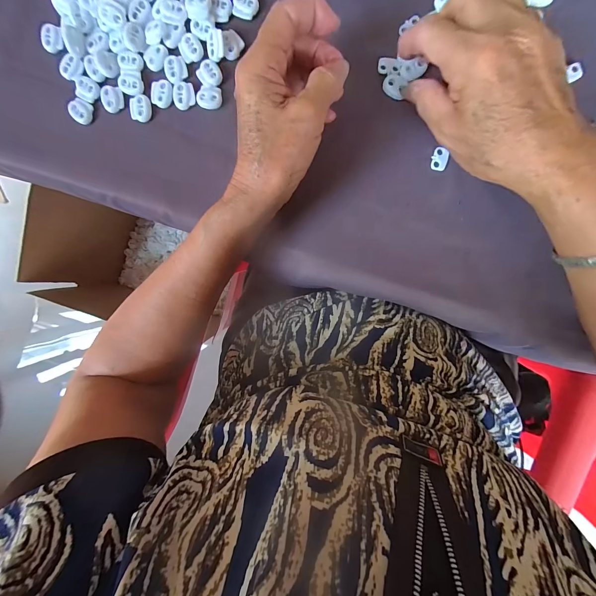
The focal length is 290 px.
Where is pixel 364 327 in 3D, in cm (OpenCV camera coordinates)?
(6.1, 2.7, 26.9)

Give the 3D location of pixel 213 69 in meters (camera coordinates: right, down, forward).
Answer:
(-0.073, -0.197, 0.254)

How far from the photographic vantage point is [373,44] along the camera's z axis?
0.243 metres

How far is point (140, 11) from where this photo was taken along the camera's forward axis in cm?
25.5

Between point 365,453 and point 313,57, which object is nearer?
point 365,453

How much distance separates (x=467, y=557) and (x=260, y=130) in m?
0.261

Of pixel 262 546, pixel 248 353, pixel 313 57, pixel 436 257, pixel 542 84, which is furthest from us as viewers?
pixel 248 353

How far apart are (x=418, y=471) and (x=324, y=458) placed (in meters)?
0.058

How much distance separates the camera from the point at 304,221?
26.4 cm

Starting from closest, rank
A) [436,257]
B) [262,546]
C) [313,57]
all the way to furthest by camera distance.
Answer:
1. [262,546]
2. [313,57]
3. [436,257]

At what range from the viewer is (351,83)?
0.246 m

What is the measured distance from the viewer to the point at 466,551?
0.145 m

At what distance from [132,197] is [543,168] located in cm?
32.3

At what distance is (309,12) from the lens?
190 mm

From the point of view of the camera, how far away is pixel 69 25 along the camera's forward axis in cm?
25.6

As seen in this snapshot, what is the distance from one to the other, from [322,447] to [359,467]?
0.078ft

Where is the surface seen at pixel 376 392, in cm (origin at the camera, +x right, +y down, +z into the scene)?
(6.0, 7.2, 22.5)

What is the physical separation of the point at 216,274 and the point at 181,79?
179 millimetres

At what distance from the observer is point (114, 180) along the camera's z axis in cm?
28.0

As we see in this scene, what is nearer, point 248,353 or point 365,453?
point 365,453

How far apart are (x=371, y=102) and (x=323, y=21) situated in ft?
0.232

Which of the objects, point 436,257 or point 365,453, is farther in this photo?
point 436,257

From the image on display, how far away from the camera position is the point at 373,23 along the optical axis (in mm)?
244
